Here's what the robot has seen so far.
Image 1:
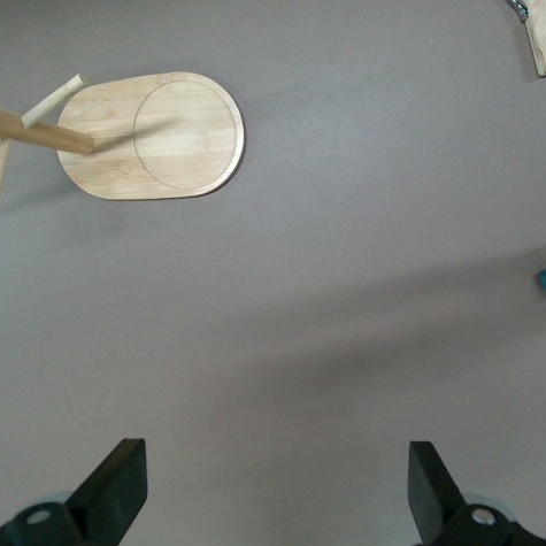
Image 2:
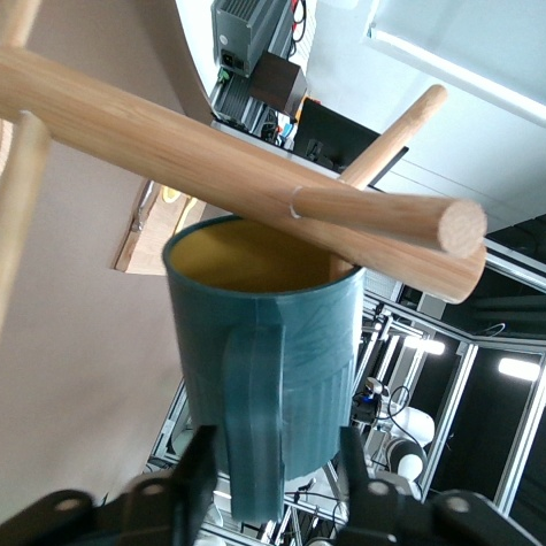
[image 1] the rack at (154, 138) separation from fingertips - 44.1cm.
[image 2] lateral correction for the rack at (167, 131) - Left by 3.3cm.
